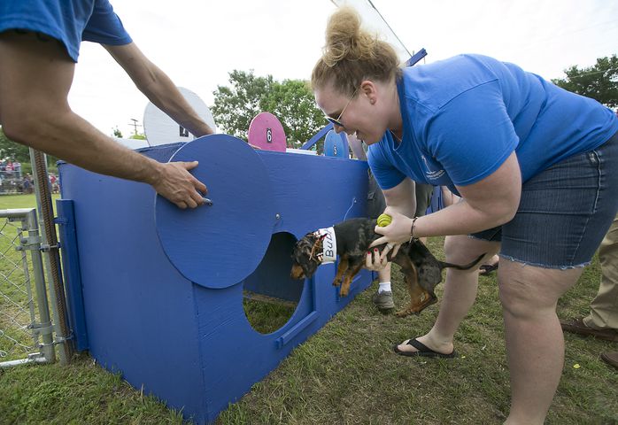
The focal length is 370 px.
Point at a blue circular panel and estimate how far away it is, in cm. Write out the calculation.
Location: (224, 221)
Edge pixels: (208, 287), (233, 138)
Span in pixels = √((233 − 208)² + (287 − 138)²) = 151 px
Actual span ≈ 38.7 cm
Distance = focal length × actual span / span in pixels = 370 × 38.7 / 151 = 94.8 cm
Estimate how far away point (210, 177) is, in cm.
89.9
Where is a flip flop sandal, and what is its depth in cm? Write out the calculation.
Location: (422, 351)
Edge pixels: (393, 346), (456, 355)
Span in pixels = √((456 − 393)² + (355 − 346)²) = 64 px
Actual span ≈ 23.4 cm
Distance = focal length × actual span / span in pixels = 370 × 23.4 / 64 = 135.3 cm
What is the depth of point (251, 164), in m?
1.004
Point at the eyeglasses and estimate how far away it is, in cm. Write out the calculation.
Location: (343, 111)
Edge pixels: (332, 123), (359, 86)
Span in pixels = √((359 − 332)² + (123 − 86)²) = 46 px
Actual span ≈ 10.9 cm
Distance = focal length × actual span / span in pixels = 370 × 10.9 / 46 = 87.7 cm
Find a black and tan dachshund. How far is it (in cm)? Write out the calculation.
Location: (357, 254)
Edge pixels: (295, 245), (472, 266)
Span in pixels = √((472 − 295)² + (266 − 245)²) = 178 px
Actual span ≈ 56.9 cm
Distance = focal length × actual span / span in pixels = 370 × 56.9 / 178 = 118.3 cm
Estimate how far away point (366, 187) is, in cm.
191.8
